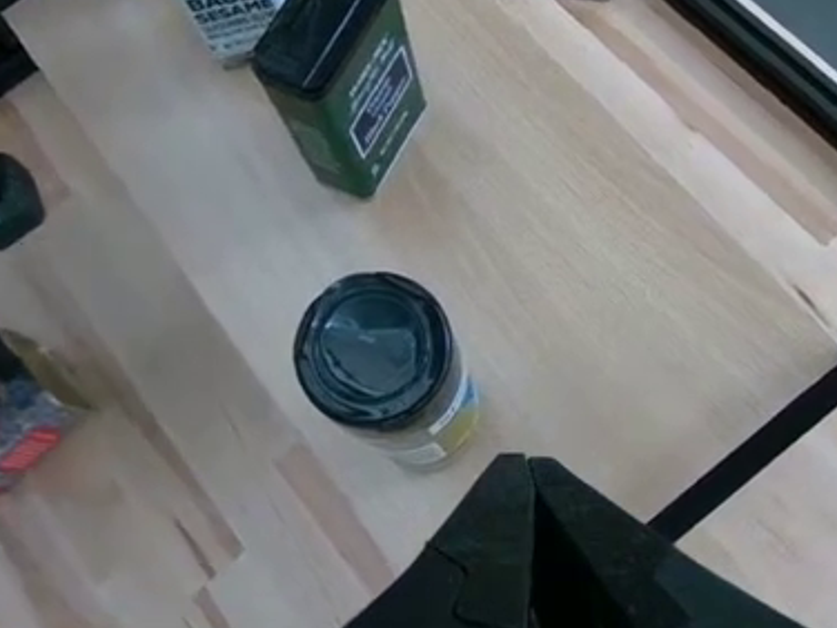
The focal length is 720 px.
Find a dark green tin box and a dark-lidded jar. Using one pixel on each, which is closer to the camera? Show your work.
Dark green tin box: at (337, 67), depth ≈ 24.9 cm
Dark-lidded jar: at (381, 368), depth ≈ 19.5 cm
Compare the depths: 19.5 < 24.9
Answer: dark-lidded jar
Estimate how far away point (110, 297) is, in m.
0.488
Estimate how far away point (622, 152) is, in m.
0.315
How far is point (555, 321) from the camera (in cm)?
29.9
